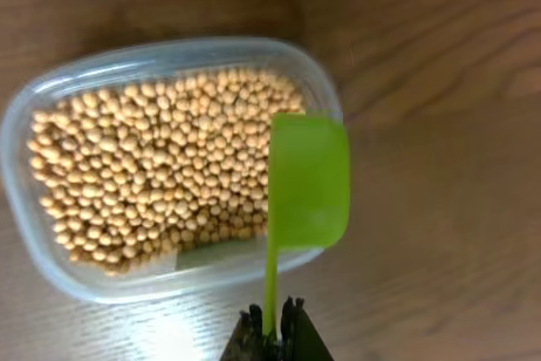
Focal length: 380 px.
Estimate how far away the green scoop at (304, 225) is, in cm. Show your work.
True span ≈ 2.2 cm
Endpoints: (268, 224), (346, 227)
Span in the image = √((346 − 268)² + (227 − 224)²) = 78 px
Depth = focal length × true span / span in the image = 380 × 2.2 / 78 = 10.7 cm
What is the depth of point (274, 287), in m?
0.096
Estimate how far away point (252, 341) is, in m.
0.083
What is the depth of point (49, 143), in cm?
17.7
